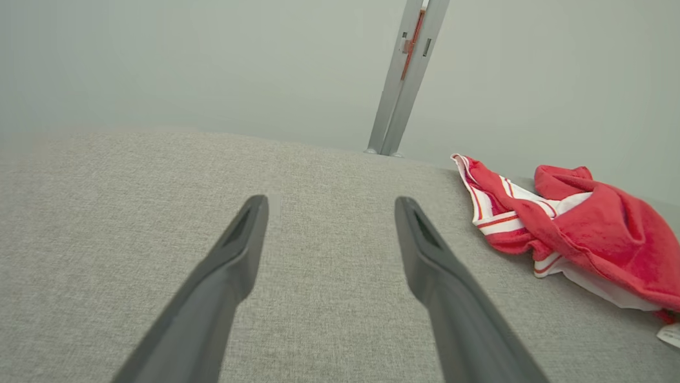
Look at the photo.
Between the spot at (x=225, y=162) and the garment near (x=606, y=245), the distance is 0.365 meters.
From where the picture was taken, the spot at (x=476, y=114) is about 0.740 meters away.
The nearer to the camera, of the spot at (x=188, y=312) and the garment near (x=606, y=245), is the spot at (x=188, y=312).
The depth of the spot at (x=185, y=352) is 0.059 meters.
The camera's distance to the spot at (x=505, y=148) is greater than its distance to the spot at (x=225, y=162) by 0.454 meters.
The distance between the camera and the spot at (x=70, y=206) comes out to 0.240 meters.
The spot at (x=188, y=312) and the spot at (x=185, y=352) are 0.008 meters apart.
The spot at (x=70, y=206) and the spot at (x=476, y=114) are 0.755 meters apart.
